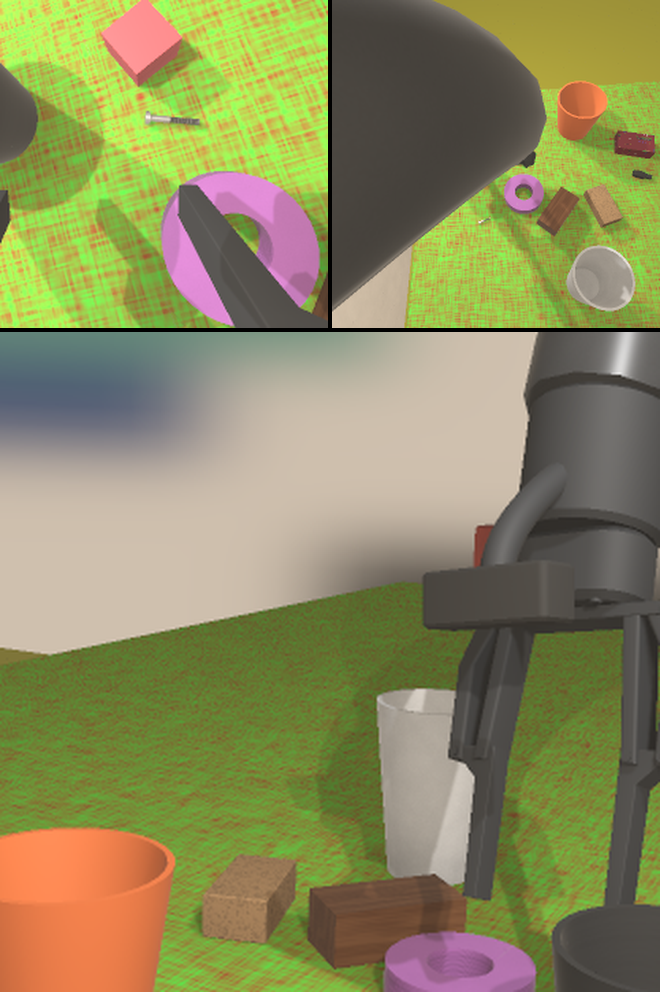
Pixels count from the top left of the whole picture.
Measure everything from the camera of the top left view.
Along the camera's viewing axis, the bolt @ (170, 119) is 7.1 inches out.
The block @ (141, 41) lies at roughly 6.0 inches from the camera.
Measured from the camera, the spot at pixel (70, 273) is 7.3 inches away.
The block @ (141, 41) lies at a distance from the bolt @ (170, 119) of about 1.9 inches.
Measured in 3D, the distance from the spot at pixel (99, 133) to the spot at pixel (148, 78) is 1.8 inches.
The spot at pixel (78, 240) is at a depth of 7.3 inches.
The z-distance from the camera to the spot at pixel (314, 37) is 7.4 inches.
